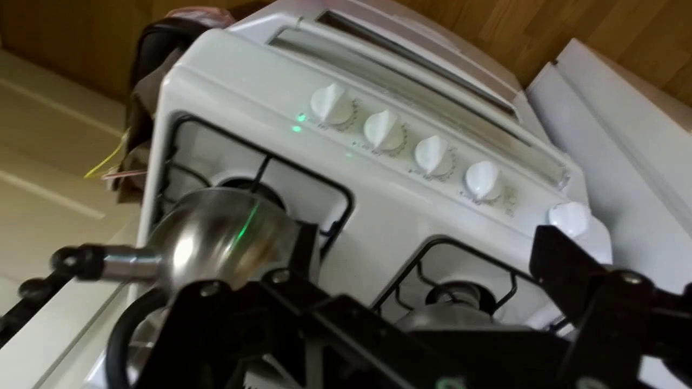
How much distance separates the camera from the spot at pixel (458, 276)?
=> 20.7 inches
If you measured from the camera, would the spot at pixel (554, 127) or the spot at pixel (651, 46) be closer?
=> the spot at pixel (554, 127)
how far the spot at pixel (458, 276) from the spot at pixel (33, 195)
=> 46.0 inches
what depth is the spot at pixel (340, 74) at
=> 20.8 inches
